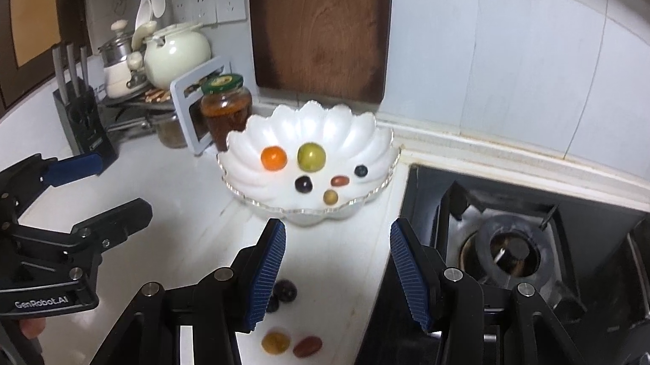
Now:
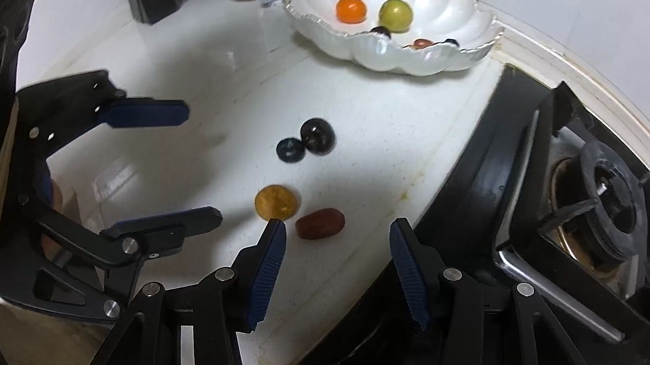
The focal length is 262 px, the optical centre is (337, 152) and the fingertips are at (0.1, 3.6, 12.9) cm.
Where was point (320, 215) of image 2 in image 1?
[305, 342]
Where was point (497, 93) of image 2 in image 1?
[406, 199]
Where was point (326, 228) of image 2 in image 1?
[312, 348]
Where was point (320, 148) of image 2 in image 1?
[289, 299]
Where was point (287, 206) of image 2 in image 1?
[283, 343]
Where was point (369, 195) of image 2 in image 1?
[330, 319]
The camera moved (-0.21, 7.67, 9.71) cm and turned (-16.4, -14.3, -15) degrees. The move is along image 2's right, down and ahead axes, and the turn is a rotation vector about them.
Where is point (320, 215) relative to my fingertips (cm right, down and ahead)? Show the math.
Same point in image 1: (305, 342)
Lens distortion: too large to triangulate
Estimated depth ≈ 16.5 cm
Right of the camera = (x - centre x) * depth / focal length = (320 - 337) * 16.5 / 262 = -1.1 cm
Down from the camera = (y - centre y) * depth / focal length = (215 - 152) * 16.5 / 262 = 4.0 cm
Offset = (right, down, depth) - fingertips = (-1.1, 4.0, 16.5) - (0.1, 3.6, 12.9) = (-1.2, 0.4, 3.6) cm
Would the fingertips close on that exact spot? no
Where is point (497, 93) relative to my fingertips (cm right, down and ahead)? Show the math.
Same point in image 1: (406, 199)
Lens distortion: too large to triangulate
Estimated depth ≈ 26.5 cm
Right of the camera ≈ 19.1 cm
Down from the camera ≈ -7.1 cm
Offset = (right, down, depth) - fingertips = (19.1, -7.1, 26.5) - (0.1, 3.6, 12.9) = (19.0, -10.7, 13.6) cm
Would the fingertips close on that exact spot? no
